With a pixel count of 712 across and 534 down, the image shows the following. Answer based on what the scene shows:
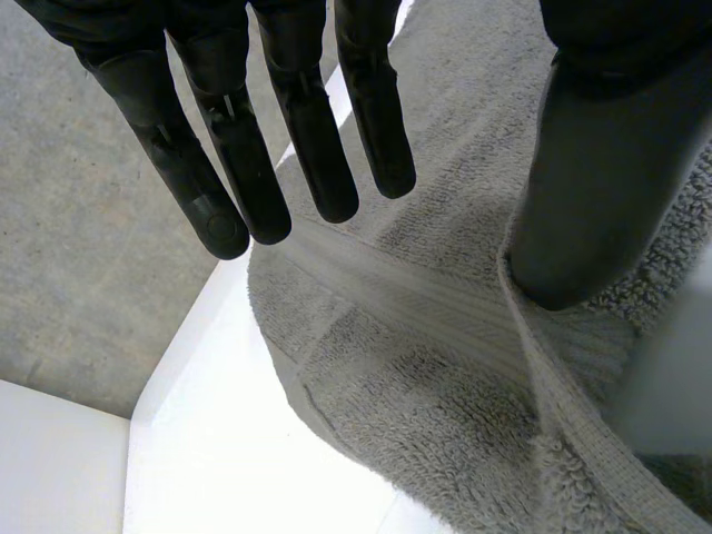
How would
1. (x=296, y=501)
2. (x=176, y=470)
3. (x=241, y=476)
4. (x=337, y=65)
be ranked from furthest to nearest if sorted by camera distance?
(x=337, y=65)
(x=176, y=470)
(x=241, y=476)
(x=296, y=501)

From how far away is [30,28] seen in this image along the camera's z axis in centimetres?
51.1

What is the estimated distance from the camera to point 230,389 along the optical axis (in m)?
0.356

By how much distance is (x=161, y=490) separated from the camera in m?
0.381

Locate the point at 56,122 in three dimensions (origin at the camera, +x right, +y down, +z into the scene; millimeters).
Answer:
(-373, -184, 537)

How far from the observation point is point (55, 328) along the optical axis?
0.579 meters

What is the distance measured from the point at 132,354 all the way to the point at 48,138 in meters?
0.305

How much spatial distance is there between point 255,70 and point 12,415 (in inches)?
21.17

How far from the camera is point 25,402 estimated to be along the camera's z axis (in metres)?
0.539

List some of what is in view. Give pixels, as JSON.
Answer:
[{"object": "towel", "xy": [445, 413]}]

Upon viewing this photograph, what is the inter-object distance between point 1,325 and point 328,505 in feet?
1.864

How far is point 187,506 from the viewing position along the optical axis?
321mm

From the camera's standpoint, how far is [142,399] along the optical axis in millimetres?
606

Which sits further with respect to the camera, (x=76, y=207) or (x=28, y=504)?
(x=76, y=207)

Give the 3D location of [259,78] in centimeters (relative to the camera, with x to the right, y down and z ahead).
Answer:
(-14.1, -27.8, 62.8)

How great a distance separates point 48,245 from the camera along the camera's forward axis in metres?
0.558

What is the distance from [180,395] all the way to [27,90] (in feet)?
1.347

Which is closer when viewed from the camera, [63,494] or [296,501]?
[296,501]
